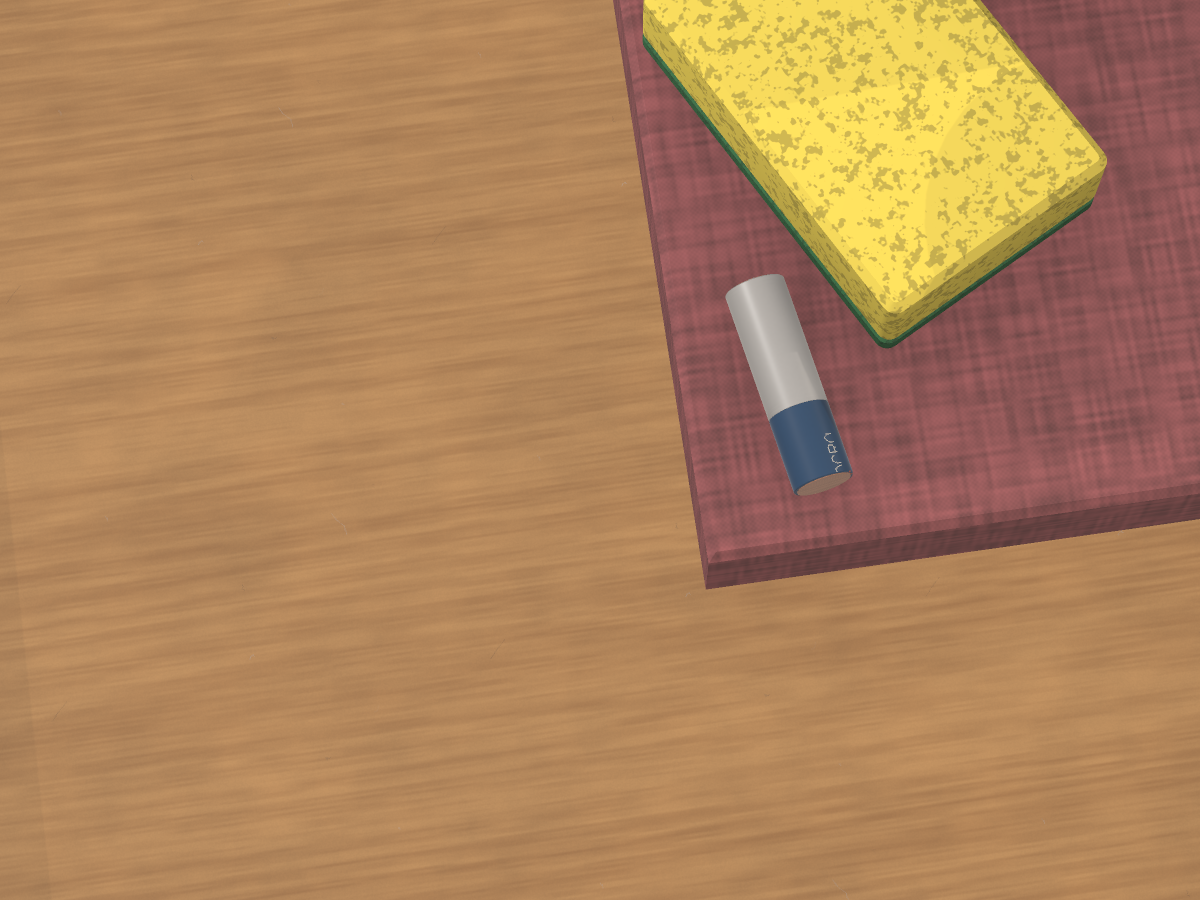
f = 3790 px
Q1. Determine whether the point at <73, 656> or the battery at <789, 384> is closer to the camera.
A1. battery at <789, 384>

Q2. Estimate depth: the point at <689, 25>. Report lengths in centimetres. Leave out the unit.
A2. 86.9

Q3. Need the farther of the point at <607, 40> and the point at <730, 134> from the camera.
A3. point at <607, 40>

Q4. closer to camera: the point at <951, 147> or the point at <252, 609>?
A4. point at <951, 147>

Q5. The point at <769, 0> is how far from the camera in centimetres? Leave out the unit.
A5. 87.1

